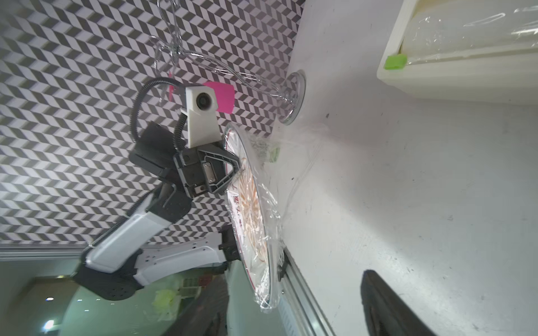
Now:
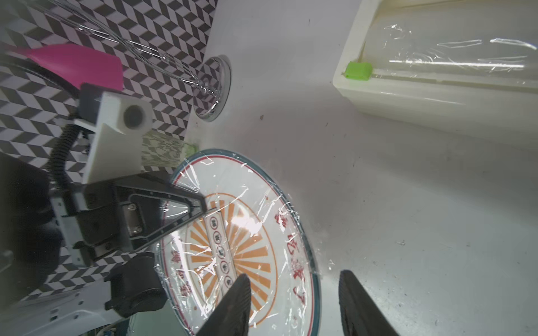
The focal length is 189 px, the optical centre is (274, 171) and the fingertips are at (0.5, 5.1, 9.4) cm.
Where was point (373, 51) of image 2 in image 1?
[408, 43]
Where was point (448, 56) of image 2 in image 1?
[474, 34]
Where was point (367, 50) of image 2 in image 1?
[405, 43]
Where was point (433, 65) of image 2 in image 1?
[460, 44]
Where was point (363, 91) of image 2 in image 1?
[401, 78]
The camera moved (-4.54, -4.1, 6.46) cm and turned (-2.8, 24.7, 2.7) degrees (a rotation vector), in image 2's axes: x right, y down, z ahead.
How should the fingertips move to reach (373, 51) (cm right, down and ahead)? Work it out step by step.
Same point in image 1: (408, 43)
Lens distortion: small
With the camera's turn undone = (408, 43) rotated by (2.8, -24.7, -2.7) degrees = (307, 49)
Shift in x = 307 - 373 = -66 px
Pixels from centre = 307 - 274 = 33 px
Depth = (focal length * move right - pixels from centre * move ahead) / shift = (189 * (-4.54) - 33 * 6.46) / (-66) = (-858.06 - 213.18) / (-66) = -1071.24 / (-66) = 16.2 cm
Right of the camera ~ 8.5 cm
Down from the camera ~ -9.7 cm
Offset = (right, down, depth) - fingertips = (8.5, -9.7, 16.2) - (0.5, 5.1, 9.4) = (8.0, -14.8, 6.8) cm
Would closing now pinch that exact spot? no
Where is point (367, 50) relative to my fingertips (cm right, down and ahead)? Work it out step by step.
Same point in image 1: (405, 43)
Lens distortion: small
With the camera's turn undone = (405, 43) rotated by (2.8, -24.7, -2.7) degrees = (304, 48)
Shift in x = 304 - 367 = -63 px
Pixels from centre = 304 - 274 = 30 px
Depth = (focal length * move right - pixels from centre * move ahead) / shift = (189 * (-4.54) - 30 * 6.46) / (-63) = (-858.06 - 193.8) / (-63) = -1051.86 / (-63) = 16.7 cm
Right of the camera ~ 8.2 cm
Down from the camera ~ -10.1 cm
Offset = (right, down, depth) - fingertips = (8.2, -10.1, 16.7) - (0.5, 5.1, 9.4) = (7.7, -15.2, 7.3) cm
Would closing now pinch that exact spot? no
